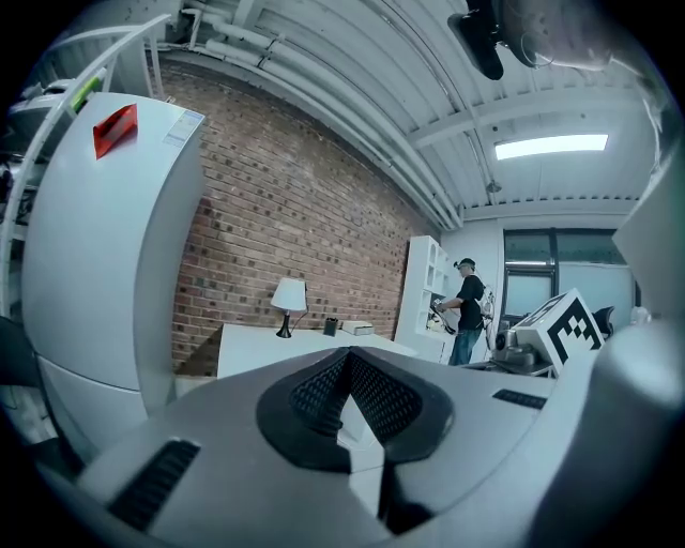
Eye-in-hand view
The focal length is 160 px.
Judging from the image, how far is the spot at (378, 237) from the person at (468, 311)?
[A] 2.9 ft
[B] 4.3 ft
B
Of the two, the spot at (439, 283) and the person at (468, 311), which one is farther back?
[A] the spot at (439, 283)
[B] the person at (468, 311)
A
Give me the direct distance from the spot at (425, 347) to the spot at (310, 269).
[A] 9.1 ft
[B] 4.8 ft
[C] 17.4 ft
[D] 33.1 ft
B
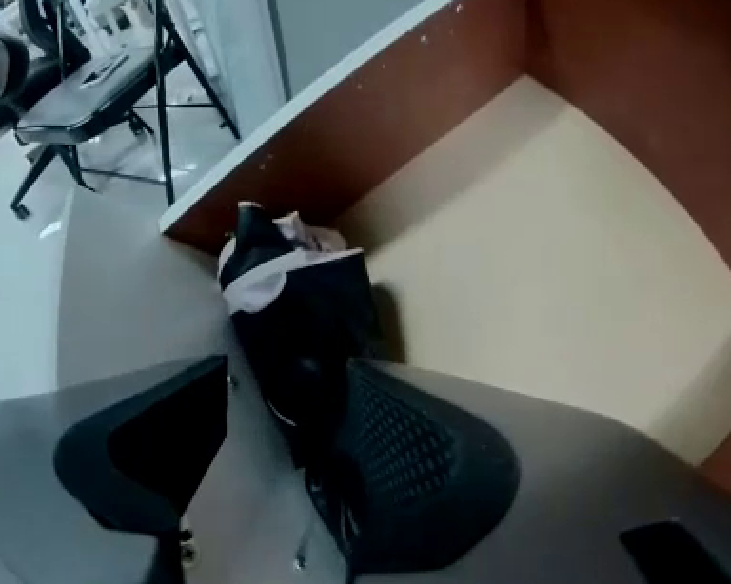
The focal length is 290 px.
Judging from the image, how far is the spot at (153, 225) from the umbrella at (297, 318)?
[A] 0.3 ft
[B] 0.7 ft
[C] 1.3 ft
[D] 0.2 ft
A
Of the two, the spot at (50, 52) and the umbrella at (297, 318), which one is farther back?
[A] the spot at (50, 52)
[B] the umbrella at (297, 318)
A
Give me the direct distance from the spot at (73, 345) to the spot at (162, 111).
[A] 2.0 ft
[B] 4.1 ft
A
